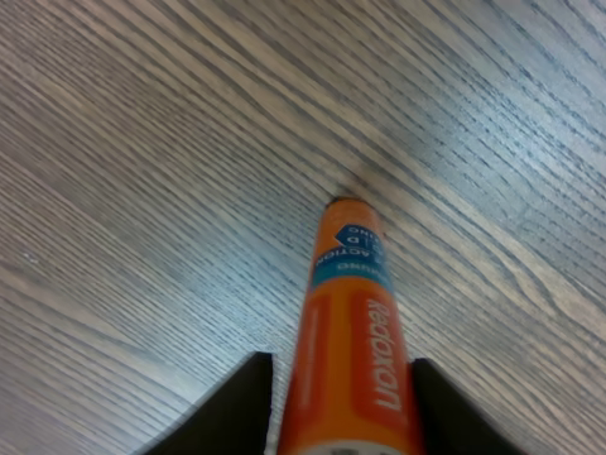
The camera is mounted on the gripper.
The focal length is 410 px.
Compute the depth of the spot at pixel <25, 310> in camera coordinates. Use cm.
22.6 cm
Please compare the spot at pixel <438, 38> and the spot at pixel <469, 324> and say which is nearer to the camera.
the spot at pixel <438, 38>
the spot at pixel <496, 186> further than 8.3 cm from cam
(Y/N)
Y
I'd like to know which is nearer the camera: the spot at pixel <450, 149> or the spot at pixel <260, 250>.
the spot at pixel <450, 149>
